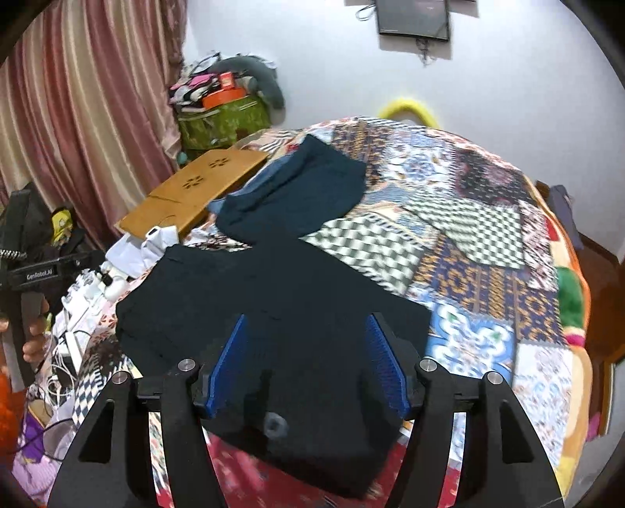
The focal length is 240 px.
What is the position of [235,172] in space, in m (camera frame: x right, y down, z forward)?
(-0.229, -0.284, 0.729)

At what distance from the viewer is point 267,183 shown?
0.527 meters

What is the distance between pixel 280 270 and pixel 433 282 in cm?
21.2

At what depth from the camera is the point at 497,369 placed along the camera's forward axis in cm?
19.9

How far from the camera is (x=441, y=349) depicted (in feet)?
0.753

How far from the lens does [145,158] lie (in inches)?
50.43

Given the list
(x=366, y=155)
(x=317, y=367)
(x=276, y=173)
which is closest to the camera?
(x=317, y=367)

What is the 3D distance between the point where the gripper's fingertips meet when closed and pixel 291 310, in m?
0.105

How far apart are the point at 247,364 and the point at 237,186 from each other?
0.631 m

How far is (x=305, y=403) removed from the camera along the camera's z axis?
158 mm

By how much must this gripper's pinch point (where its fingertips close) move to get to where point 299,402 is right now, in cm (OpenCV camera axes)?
(-0.6, 7.1, 3.0)

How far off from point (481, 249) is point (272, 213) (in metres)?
0.420

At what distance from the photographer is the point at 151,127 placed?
1286 millimetres

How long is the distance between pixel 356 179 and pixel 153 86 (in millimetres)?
1746

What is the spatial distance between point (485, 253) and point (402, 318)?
0.914ft

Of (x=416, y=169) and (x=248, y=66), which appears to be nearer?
(x=416, y=169)

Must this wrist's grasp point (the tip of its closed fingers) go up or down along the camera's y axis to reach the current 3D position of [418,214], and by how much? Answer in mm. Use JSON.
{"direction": "up", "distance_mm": 114}

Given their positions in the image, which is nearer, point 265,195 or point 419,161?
point 265,195

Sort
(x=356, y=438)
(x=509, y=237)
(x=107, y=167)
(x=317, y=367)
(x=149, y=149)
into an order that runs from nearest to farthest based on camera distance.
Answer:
1. (x=356, y=438)
2. (x=317, y=367)
3. (x=509, y=237)
4. (x=107, y=167)
5. (x=149, y=149)

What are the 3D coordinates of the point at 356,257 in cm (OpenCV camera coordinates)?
(7.0, -0.3, 32.6)

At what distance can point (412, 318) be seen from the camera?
0.226 meters

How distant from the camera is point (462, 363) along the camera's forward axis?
21.7cm

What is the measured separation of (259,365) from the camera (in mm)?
187

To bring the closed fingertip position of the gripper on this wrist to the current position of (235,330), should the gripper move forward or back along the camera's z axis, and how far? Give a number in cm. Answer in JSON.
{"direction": "back", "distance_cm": 2.9}

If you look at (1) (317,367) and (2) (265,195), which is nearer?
(1) (317,367)

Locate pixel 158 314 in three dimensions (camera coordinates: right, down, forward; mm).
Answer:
(-178, 66, 248)

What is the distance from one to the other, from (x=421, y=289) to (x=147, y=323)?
35.3cm
